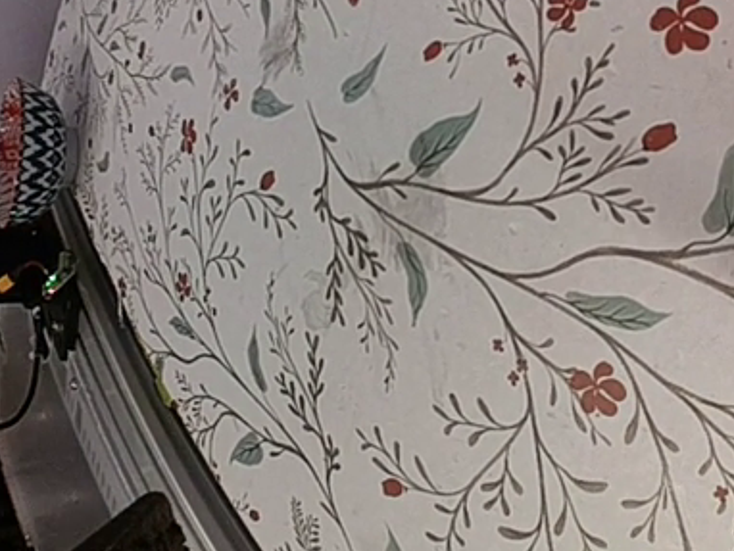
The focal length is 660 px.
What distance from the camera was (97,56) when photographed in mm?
450

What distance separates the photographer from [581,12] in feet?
0.52

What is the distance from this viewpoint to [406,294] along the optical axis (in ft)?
0.70

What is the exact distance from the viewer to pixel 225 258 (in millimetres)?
300

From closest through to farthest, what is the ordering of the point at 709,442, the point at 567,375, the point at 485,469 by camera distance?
the point at 709,442, the point at 567,375, the point at 485,469

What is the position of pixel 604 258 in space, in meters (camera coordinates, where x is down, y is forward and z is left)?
(-0.004, 0.158, -0.060)

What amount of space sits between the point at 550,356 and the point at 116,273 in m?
0.32

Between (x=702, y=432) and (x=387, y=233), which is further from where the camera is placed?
(x=387, y=233)

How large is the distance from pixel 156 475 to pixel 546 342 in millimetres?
298

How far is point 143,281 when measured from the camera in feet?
1.24

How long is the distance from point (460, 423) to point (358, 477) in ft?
0.19

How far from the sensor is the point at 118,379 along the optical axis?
423 mm

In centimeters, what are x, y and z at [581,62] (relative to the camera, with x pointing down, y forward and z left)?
(-5.6, 15.9, -5.6)

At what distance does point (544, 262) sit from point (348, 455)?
0.11m

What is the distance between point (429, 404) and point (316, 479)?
3.01 inches

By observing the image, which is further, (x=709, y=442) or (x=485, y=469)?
(x=485, y=469)

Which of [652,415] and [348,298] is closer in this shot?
[652,415]

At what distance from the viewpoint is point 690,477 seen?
14.3 cm

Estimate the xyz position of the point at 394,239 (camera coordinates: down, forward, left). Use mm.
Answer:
(-12, 216, -9)

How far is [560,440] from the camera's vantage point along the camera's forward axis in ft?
0.56

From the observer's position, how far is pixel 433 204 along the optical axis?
0.20 meters

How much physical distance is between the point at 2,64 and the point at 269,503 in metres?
0.58

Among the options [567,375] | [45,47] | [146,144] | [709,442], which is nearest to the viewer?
[709,442]
